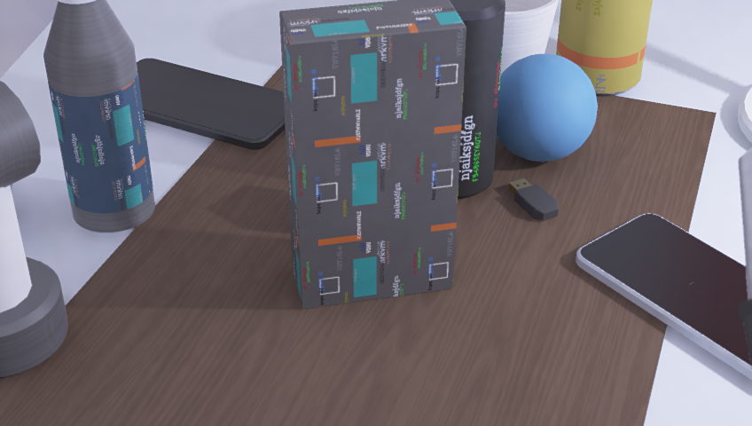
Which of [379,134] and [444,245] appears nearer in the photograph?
[379,134]

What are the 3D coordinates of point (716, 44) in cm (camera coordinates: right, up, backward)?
(27.8, 13.7, -94.1)

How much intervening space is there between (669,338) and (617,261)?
2.45 inches

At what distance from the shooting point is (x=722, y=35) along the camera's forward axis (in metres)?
0.954

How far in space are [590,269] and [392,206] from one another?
0.135 metres

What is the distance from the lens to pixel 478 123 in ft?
2.370

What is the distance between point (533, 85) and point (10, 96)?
0.336 metres

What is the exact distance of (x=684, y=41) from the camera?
946 mm

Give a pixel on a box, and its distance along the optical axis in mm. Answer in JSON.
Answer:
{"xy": [372, 147], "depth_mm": 611}

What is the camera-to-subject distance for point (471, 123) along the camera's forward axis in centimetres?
72.0

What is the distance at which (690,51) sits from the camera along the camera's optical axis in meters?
0.931

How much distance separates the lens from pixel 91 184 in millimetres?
705

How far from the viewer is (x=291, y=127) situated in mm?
607

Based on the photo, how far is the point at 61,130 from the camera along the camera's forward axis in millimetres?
691

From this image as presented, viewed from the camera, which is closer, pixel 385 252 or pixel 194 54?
pixel 385 252

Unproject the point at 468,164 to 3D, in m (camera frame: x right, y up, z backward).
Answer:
(0.059, 0.031, -0.738)

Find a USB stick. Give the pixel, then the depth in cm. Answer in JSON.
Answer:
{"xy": [534, 200], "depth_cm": 74.0}

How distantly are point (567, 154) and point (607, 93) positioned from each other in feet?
0.362
